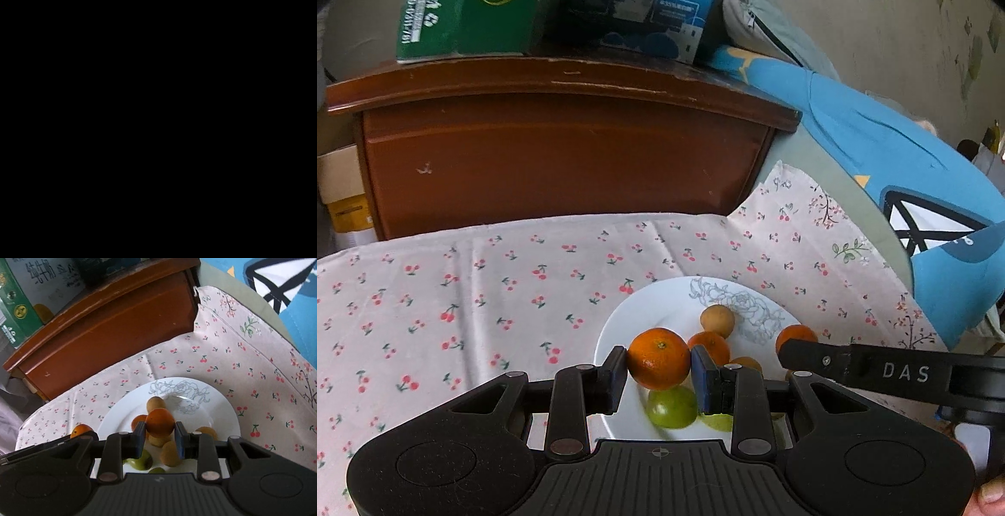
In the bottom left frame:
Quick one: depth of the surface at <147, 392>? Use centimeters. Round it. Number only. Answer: 27
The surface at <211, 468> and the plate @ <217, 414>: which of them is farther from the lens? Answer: plate @ <217, 414>
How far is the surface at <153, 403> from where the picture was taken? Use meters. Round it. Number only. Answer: 0.23
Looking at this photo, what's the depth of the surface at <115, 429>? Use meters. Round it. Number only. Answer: 0.25
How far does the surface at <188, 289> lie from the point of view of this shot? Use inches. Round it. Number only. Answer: 12
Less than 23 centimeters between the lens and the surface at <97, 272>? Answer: No
